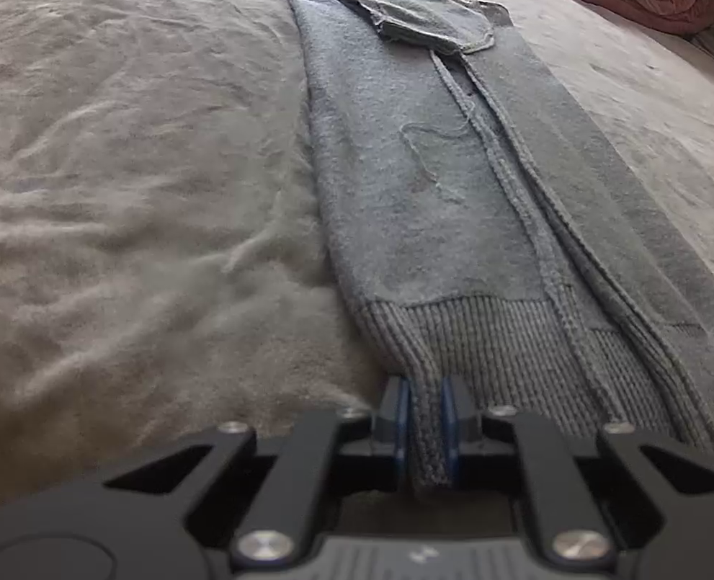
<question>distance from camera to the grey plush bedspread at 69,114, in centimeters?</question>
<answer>About 23.1 cm</answer>
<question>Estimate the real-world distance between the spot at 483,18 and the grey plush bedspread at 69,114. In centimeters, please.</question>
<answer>About 43.4 cm</answer>
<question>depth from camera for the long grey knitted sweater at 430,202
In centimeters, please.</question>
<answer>About 23.7 cm</answer>
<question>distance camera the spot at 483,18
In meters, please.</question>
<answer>About 0.503 m</answer>
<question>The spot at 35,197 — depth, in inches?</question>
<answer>About 7.4 in</answer>
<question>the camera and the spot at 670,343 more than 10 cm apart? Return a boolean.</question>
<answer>True</answer>
